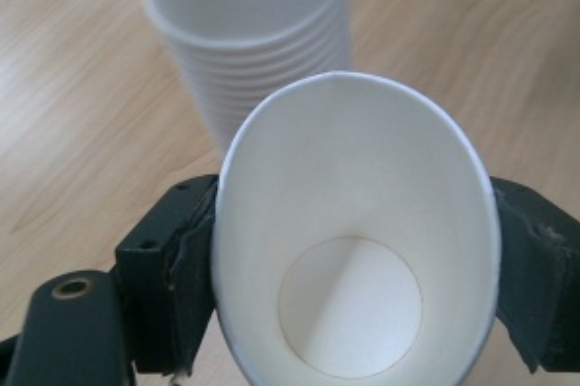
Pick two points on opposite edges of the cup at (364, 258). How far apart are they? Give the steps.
True span ≈ 6.0 cm
Endpoints: (214, 258), (498, 258)
Span in the image = 498 - 214 = 284 px
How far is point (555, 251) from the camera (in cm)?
7.3
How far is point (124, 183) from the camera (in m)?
0.23
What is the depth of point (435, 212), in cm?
10.9
